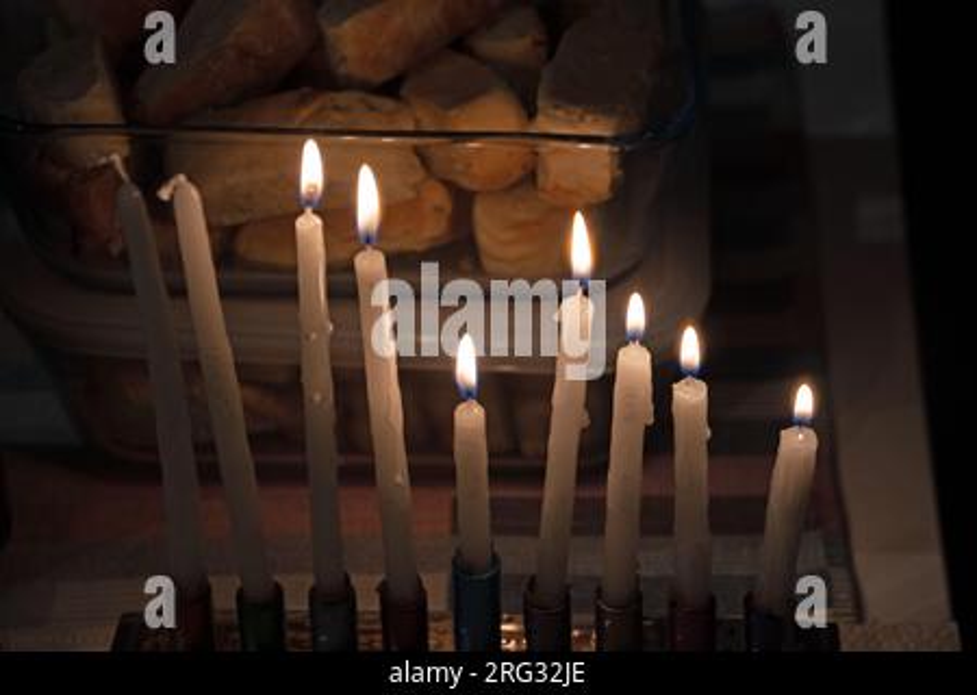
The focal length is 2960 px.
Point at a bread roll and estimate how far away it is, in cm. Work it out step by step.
Pixel: (341, 231)
Endpoints: (235, 250), (450, 216)
Span in pixels = sqrt((450 - 235)^2 + (250 - 216)^2) = 218 px
Real span ≈ 6.6 cm
Depth = focal length * real span / span in pixels = 2960 * 6.6 / 218 = 89.6 cm
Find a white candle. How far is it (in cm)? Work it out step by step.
Pixel: (318, 383)
Endpoints: (309, 144), (331, 591)
Span in pixels = sqrt((331 - 309)^2 + (591 - 144)^2) = 448 px
Real span ≈ 11.2 cm
Depth = focal length * real span / span in pixels = 2960 * 11.2 / 448 = 74.0 cm
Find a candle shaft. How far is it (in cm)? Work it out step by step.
Pixel: (220, 394)
Endpoints: (181, 177), (259, 598)
Span in pixels = sqrt((259 - 181)^2 + (598 - 177)^2) = 428 px
Real span ≈ 10.7 cm
Depth = focal length * real span / span in pixels = 2960 * 10.7 / 428 = 74.0 cm
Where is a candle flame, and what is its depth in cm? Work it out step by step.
Pixel: (368, 205)
Endpoints: (365, 166), (370, 244)
Span in pixels = sqrt((370 - 365)^2 + (244 - 166)^2) = 78 px
Real span ≈ 1.9 cm
Depth = focal length * real span / span in pixels = 2960 * 1.9 / 78 = 72.1 cm
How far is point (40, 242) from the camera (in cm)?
91.7
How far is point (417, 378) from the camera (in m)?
0.90
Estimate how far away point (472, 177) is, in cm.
87.4
